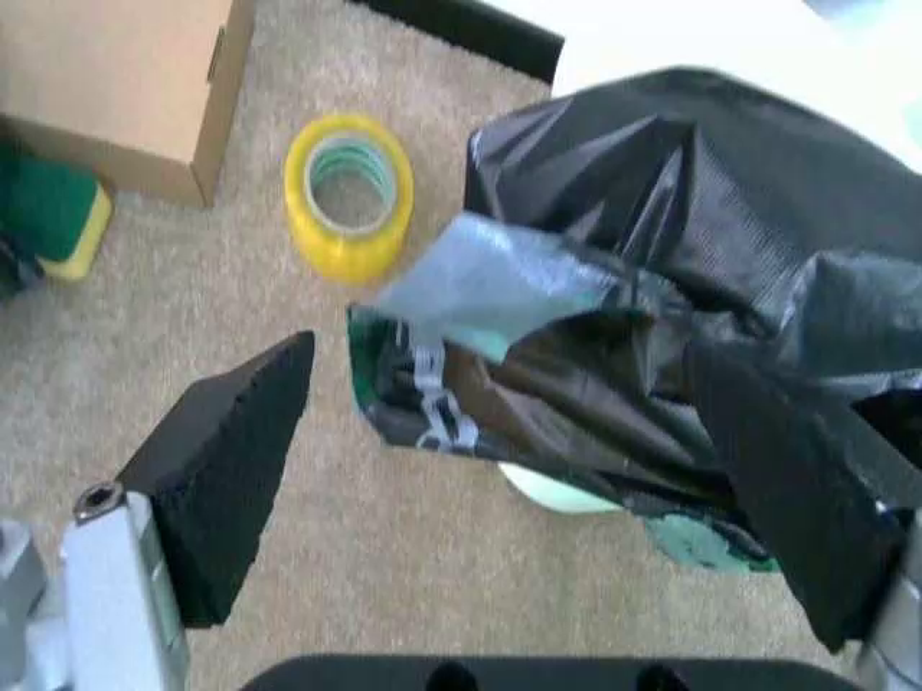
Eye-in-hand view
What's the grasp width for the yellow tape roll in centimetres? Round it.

12 cm

